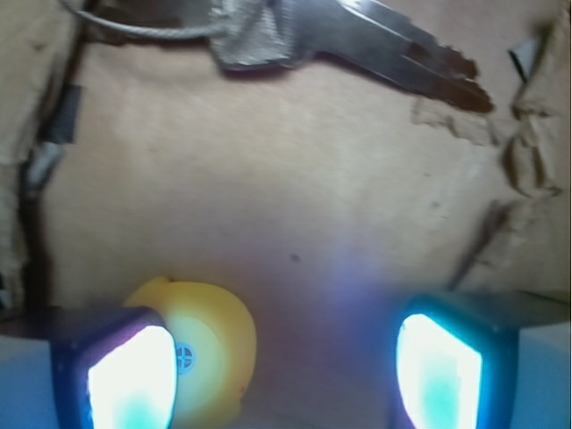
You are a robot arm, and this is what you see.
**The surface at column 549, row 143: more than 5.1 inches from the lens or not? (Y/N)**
N

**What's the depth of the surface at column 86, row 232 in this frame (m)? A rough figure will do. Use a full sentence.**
The camera sees the surface at column 86, row 232 at a depth of 0.07 meters.

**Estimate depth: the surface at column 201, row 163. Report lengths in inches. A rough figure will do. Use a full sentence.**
From the viewpoint of this photo, the surface at column 201, row 163 is 3 inches away.

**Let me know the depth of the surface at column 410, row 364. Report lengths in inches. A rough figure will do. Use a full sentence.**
The estimated depth of the surface at column 410, row 364 from the camera is 3 inches.

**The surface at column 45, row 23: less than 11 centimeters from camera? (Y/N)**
Y

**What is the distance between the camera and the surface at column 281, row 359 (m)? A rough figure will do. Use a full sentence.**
The depth of the surface at column 281, row 359 is 0.07 meters.

